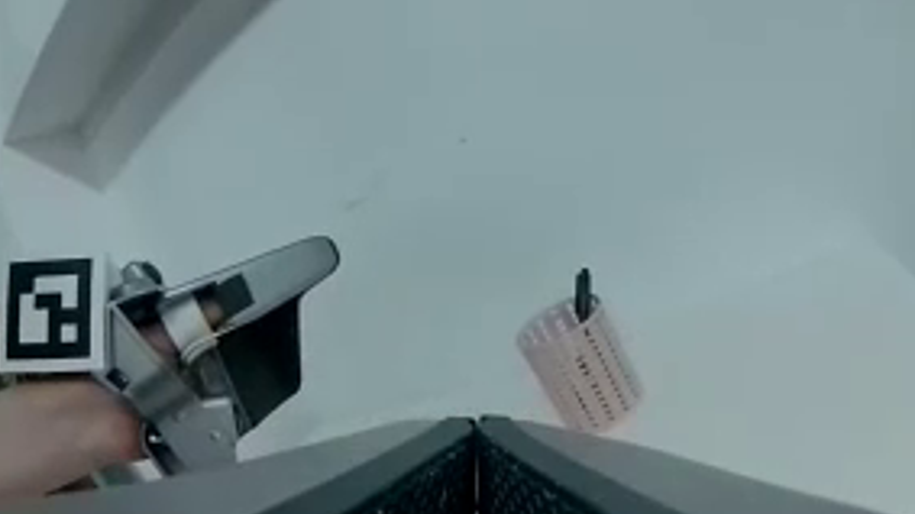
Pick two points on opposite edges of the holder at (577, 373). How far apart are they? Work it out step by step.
True size ≈ 7.6 cm
Opposite edges: (545, 385), (623, 346)
Size in pixels = √((623 − 545)² + (385 − 346)²) = 87 px
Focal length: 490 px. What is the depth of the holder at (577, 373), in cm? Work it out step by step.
Distance = focal length × true size / size in pixels = 490 × 7.6 / 87 = 42.8 cm
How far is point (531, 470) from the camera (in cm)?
8.3
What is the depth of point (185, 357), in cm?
23.5
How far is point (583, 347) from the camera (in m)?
0.397
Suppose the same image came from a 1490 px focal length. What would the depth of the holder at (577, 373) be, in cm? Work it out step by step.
Distance = focal length × true size / size in pixels = 1490 × 7.6 / 87 = 130.2 cm
